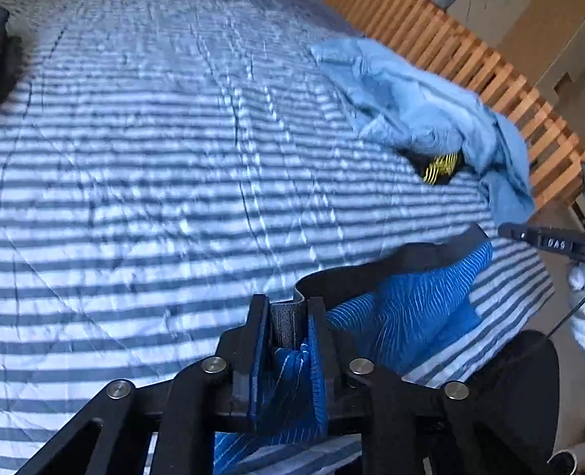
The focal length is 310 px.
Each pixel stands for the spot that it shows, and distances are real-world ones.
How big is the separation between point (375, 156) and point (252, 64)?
261 mm

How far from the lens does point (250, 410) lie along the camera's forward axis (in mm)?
67

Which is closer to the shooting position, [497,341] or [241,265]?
[241,265]

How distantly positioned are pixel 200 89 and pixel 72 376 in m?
0.370

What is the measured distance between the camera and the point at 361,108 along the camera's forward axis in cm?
49.0

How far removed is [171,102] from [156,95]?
0.075 feet

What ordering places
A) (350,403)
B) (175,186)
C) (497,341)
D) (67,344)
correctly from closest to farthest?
(350,403) < (67,344) < (175,186) < (497,341)

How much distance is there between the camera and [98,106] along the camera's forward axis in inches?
11.50

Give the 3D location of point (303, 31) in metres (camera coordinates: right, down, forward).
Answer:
(0.032, -0.535, 0.691)

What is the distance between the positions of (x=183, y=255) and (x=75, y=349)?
0.119m

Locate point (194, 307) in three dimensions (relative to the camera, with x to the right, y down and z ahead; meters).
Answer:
(-0.076, 0.055, 0.233)

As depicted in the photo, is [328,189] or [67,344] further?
[328,189]

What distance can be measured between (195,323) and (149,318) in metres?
0.036

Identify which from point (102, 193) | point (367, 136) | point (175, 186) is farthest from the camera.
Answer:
point (367, 136)

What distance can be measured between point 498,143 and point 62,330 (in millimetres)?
806

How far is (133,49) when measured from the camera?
1.239 ft

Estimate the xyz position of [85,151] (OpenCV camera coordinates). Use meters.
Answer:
(-0.209, -0.084, 0.256)

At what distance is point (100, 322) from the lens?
0.193m

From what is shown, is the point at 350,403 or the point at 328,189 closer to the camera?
the point at 350,403

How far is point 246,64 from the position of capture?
46.7 cm

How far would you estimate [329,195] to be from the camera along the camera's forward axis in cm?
37.1

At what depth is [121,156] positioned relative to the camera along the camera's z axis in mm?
275

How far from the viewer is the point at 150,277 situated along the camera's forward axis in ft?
0.752
